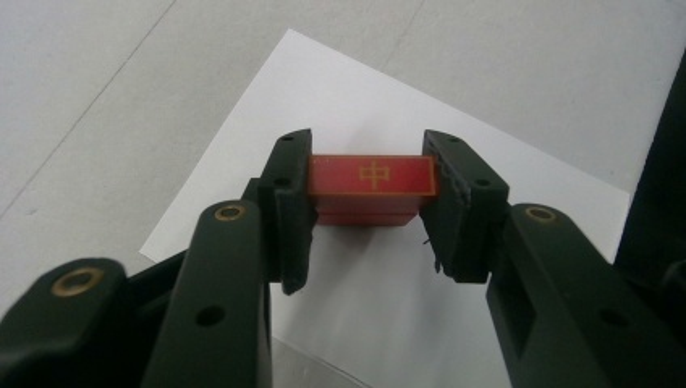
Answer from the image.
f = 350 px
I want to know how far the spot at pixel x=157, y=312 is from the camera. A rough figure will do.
3 inches, roughly.
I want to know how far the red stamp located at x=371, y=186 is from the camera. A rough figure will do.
3 inches, roughly.
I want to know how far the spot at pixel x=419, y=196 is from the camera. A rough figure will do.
3 inches, roughly.
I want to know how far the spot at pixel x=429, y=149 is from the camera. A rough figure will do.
4 inches, roughly.
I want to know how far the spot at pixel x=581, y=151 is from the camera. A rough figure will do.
5 inches, roughly.
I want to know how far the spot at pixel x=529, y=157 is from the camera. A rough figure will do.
5 inches, roughly.
